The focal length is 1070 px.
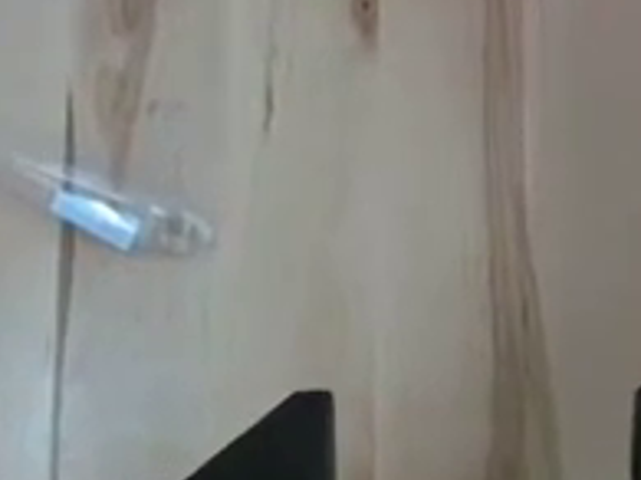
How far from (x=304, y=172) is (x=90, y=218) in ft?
0.199

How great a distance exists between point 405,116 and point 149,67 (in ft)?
0.245

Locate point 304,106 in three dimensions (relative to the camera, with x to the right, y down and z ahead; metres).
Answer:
(-0.004, -0.038, 0.313)

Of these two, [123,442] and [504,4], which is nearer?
[123,442]

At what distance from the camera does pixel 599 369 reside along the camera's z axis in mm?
307

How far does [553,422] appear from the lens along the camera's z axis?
30.3cm

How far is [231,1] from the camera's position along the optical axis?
0.316 meters

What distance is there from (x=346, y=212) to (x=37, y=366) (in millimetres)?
95

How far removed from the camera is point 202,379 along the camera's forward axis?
298 mm

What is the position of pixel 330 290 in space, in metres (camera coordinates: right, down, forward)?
(0.003, 0.014, 0.305)

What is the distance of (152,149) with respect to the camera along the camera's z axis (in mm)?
307

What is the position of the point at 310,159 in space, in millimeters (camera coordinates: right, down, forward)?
(-2, -23, 311)

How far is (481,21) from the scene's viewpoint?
0.321 metres

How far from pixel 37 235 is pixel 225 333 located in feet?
0.189

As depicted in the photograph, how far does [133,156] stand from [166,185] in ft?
0.041

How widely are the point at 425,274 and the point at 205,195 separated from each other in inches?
2.61

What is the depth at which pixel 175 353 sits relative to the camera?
0.979ft

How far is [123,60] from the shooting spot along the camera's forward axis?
0.311m

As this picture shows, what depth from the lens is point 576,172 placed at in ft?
1.038
